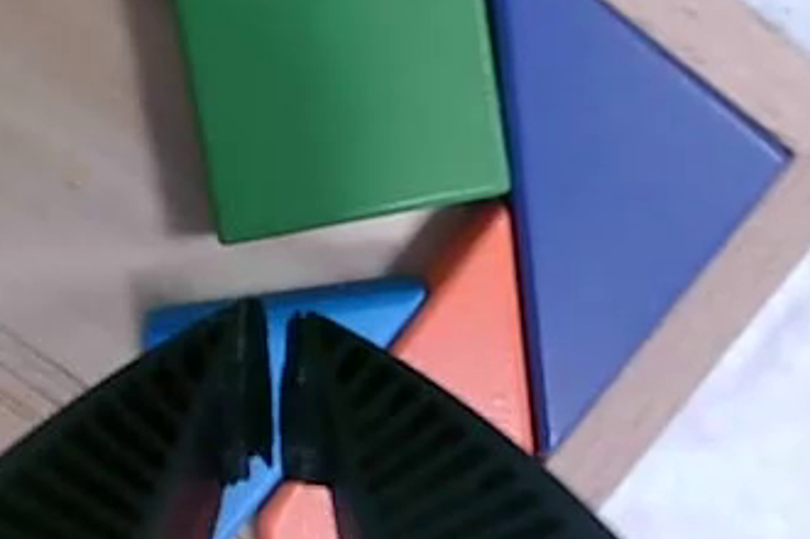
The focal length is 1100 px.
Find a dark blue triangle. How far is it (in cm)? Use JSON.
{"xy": [613, 167], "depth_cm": 12.9}
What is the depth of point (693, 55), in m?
0.129
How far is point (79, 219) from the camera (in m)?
0.133
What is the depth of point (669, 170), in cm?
13.0
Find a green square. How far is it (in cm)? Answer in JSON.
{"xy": [338, 60], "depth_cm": 12.4}
